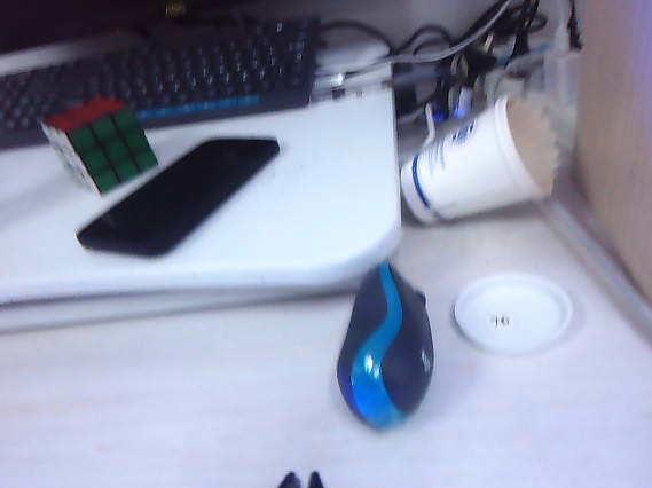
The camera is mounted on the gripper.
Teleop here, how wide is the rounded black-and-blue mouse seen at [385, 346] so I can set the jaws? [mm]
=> 47
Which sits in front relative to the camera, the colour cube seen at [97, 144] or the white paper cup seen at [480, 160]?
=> white paper cup
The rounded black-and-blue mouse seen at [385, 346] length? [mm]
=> 78
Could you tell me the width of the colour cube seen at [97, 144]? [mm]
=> 69
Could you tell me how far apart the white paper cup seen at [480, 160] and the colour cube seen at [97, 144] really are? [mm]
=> 301
